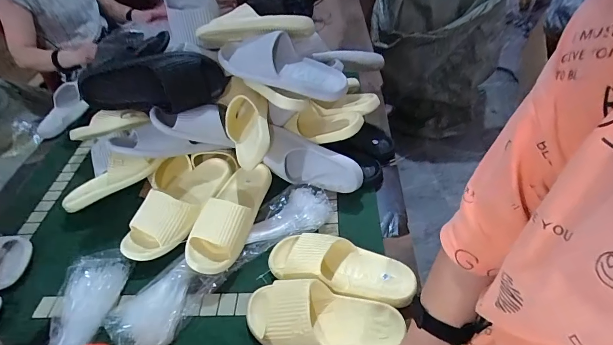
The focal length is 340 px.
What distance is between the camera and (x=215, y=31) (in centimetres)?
68.3

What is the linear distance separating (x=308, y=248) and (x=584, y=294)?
1.477 feet

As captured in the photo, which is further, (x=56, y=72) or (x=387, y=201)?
(x=56, y=72)

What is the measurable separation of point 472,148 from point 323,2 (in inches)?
41.45

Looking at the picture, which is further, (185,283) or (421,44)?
(421,44)

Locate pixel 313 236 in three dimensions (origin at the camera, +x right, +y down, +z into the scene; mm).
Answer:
(12, 118, 618)

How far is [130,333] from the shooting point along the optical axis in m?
0.53

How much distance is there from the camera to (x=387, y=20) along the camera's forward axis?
63.35 inches

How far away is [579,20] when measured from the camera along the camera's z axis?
216mm

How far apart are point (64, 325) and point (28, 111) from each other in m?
1.10

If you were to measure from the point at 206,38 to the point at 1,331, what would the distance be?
0.67 metres

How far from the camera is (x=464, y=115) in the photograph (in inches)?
69.15

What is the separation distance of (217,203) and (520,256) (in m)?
0.50

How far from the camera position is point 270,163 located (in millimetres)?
711

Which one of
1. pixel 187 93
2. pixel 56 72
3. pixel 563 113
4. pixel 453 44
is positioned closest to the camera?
pixel 563 113

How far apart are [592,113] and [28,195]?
1069 millimetres

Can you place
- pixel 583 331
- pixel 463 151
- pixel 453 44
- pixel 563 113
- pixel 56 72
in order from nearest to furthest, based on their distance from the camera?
pixel 583 331
pixel 563 113
pixel 56 72
pixel 453 44
pixel 463 151

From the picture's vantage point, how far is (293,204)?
2.213 ft

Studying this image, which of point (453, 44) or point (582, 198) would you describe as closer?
point (582, 198)

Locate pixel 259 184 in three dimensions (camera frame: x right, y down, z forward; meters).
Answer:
(-0.101, 0.026, 0.729)

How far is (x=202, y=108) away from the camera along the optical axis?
0.73 m

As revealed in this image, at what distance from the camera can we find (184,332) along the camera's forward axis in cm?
54.6

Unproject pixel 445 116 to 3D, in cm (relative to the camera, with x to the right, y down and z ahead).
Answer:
(71.3, -29.0, 172.8)
